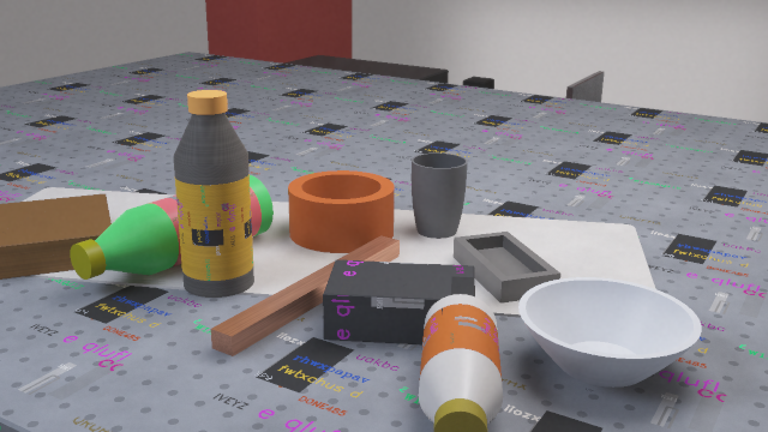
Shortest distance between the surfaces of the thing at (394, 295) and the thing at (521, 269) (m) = 0.026 m
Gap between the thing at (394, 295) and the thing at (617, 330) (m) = 0.030 m
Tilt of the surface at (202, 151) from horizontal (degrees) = 63 deg
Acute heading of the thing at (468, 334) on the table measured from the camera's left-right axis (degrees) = 85 deg
